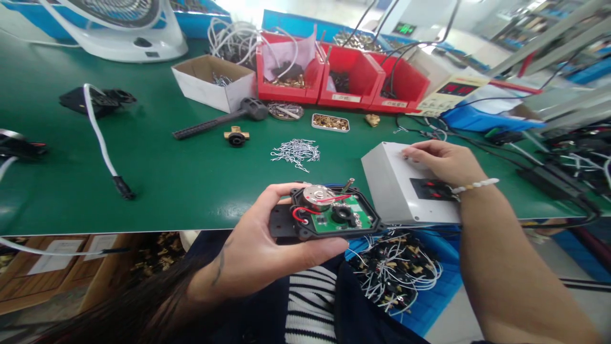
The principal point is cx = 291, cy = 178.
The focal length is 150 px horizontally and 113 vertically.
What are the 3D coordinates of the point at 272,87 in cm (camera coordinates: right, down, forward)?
(-4.7, -29.7, 37.1)

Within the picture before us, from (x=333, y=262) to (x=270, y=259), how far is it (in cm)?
32.6

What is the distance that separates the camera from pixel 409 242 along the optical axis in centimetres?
82.3

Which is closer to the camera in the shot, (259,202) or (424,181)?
(259,202)

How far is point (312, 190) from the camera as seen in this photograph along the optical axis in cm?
11.7

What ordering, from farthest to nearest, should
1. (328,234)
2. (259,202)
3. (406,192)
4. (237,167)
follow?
1. (237,167)
2. (406,192)
3. (259,202)
4. (328,234)

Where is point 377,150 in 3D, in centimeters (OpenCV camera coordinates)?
(17.6, -7.5, 30.8)

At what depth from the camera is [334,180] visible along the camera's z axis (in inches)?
12.52

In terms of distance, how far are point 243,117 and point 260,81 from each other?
123 mm

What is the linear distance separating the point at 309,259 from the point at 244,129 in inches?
14.08

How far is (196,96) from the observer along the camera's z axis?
1.176 feet

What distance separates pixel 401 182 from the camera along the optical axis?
251 mm

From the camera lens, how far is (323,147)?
14.31 inches

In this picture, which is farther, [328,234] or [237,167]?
[237,167]

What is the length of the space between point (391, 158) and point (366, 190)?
0.096m

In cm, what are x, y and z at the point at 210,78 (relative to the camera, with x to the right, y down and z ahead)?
(-21.5, -35.0, 40.1)

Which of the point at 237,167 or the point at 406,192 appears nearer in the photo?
the point at 406,192

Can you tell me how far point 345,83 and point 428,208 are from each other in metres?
0.580

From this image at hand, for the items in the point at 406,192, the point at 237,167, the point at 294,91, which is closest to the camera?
the point at 406,192

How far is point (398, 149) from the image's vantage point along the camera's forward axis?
292 mm

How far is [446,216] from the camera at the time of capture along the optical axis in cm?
22.7

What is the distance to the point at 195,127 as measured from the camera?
1.011ft

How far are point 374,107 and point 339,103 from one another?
0.113 m
